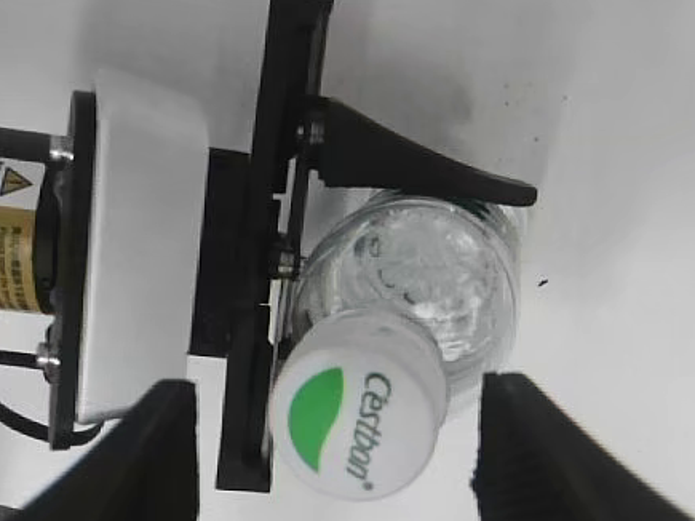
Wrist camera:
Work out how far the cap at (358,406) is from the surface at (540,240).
about 176 mm
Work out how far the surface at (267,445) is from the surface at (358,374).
about 132 mm
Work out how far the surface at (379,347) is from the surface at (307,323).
about 70 mm
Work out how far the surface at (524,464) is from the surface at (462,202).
about 140 mm
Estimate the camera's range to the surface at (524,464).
about 95 mm
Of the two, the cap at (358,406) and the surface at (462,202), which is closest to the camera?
the cap at (358,406)
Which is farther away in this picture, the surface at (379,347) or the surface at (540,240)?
the surface at (540,240)
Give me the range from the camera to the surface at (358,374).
about 137 mm
